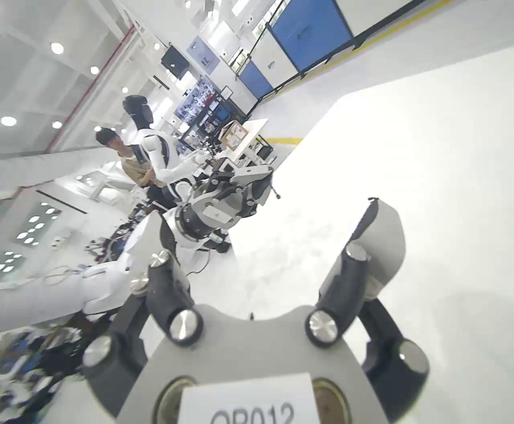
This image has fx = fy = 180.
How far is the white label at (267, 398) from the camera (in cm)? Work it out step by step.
Physical span ≈ 3.1 cm
Endpoints: (182, 398), (314, 398)
Span in the image = 314 − 182 = 132 px
Distance = focal length × physical span / span in the image = 180 × 3.1 / 132 = 4.2 cm
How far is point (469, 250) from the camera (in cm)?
17.7
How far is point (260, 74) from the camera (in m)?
3.92
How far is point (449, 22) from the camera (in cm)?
135.0
